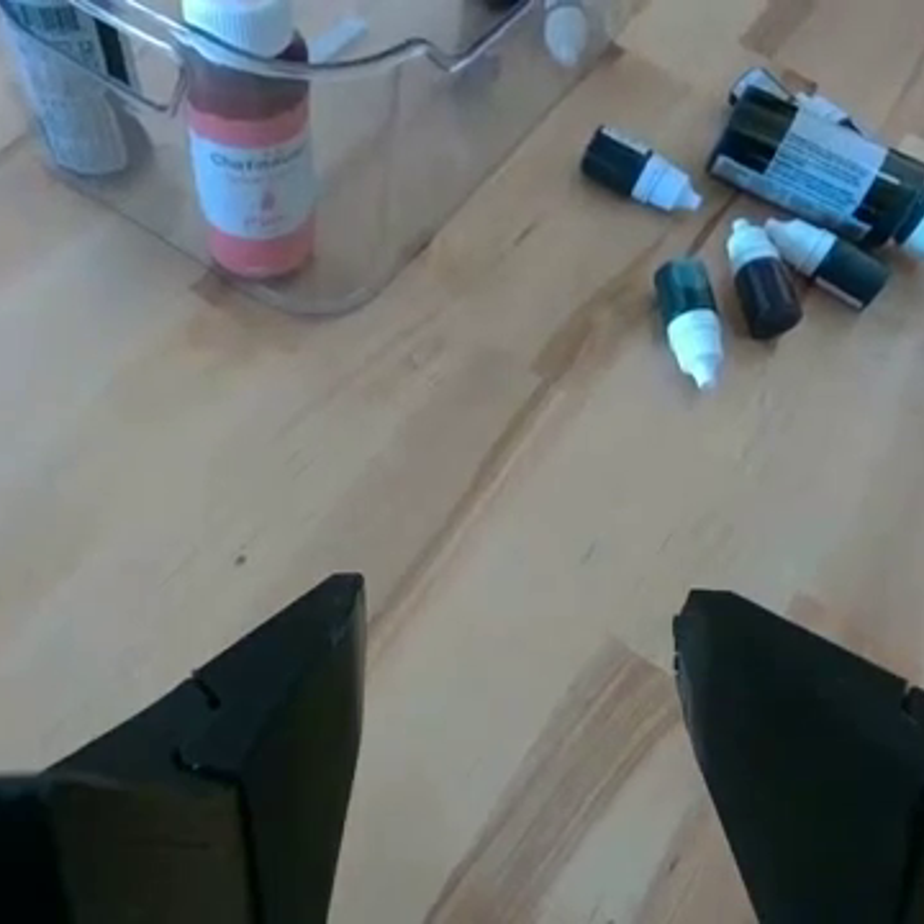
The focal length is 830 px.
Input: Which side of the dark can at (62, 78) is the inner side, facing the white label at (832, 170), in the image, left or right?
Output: right
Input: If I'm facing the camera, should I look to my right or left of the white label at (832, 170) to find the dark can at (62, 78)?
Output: right
